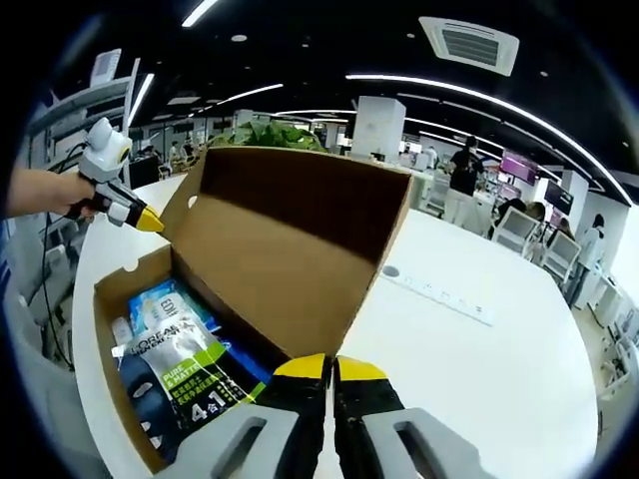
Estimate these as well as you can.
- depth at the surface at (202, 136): 4.735 metres
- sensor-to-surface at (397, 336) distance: 0.284 metres
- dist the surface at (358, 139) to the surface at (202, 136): 4.603 metres
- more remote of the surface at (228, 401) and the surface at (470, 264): the surface at (470, 264)
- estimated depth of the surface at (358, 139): 4.914 metres
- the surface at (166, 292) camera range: 0.249 metres
